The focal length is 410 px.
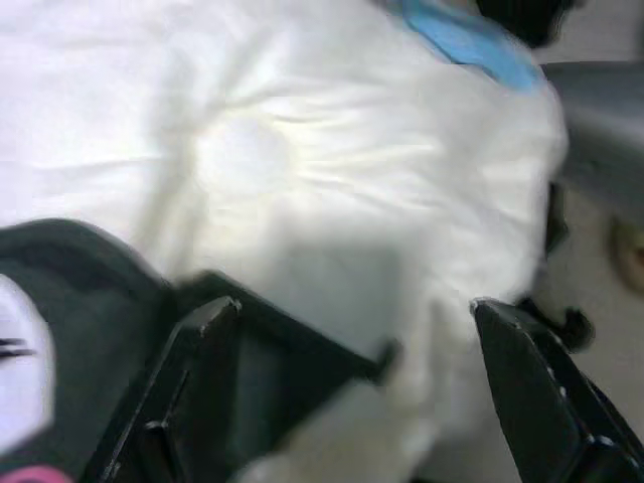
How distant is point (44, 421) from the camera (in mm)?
116

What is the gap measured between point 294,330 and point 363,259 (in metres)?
0.04

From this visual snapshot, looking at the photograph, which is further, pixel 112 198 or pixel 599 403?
pixel 112 198

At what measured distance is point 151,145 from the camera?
146 millimetres

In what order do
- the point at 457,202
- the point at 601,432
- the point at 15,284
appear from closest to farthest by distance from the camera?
the point at 601,432 < the point at 15,284 < the point at 457,202

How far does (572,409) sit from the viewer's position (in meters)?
0.07

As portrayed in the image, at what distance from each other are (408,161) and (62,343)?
141 mm

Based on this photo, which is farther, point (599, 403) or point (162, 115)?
point (162, 115)

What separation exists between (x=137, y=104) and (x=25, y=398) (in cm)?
10.0

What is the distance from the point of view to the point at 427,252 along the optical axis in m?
0.17

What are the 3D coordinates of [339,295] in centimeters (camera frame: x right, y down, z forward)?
(0.6, 2.0, 15.6)

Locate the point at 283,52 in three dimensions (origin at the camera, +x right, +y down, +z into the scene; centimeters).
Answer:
(-1.8, -8.3, 17.8)

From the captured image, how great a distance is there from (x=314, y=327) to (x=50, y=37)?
140 mm

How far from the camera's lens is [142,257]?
135mm

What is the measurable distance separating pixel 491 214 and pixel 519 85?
81mm

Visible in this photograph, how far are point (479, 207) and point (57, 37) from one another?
0.18 metres

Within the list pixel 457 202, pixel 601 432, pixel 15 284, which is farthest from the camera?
pixel 457 202

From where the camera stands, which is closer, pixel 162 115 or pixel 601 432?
pixel 601 432

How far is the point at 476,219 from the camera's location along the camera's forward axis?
176 mm

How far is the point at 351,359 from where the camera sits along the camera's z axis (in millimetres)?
147

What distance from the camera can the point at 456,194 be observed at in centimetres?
17.6

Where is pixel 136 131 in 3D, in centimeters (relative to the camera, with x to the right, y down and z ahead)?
(-6.6, -3.9, 14.4)

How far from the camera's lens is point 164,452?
6.6 centimetres
